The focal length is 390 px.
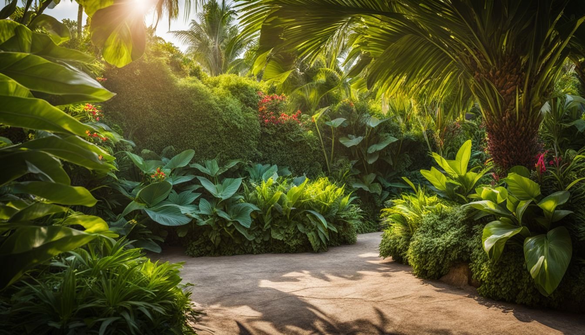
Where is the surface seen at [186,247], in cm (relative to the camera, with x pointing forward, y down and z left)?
(638, 131, 172)

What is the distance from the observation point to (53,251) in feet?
4.09

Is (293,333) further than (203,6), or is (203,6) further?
(203,6)

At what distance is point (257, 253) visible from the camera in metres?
6.18

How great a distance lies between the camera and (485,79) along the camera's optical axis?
407 cm

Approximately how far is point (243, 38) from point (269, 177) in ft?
10.7

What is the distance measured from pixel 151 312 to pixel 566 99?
8.71 meters

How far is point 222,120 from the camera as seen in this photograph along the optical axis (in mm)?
7910

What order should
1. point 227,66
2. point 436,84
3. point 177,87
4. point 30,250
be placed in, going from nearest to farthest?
1. point 30,250
2. point 436,84
3. point 177,87
4. point 227,66

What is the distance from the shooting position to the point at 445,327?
280cm

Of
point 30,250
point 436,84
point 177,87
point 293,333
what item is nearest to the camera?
point 30,250

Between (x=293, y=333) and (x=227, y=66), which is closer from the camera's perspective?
(x=293, y=333)

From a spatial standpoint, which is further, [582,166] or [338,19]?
[338,19]

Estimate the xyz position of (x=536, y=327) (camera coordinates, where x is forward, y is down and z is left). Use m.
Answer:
(2.77, 1.13, -1.72)

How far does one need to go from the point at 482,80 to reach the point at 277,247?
3847 mm

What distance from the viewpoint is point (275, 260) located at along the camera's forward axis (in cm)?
557

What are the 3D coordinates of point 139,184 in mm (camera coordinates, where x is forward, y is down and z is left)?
(5984, 262, 2329)

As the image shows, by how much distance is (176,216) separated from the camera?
5.61 metres

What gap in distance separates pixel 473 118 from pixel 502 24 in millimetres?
9552

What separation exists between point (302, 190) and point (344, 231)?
116cm

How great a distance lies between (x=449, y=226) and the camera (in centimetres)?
426

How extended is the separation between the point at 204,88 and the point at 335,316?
6045 millimetres

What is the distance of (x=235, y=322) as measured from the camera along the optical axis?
2.92 meters
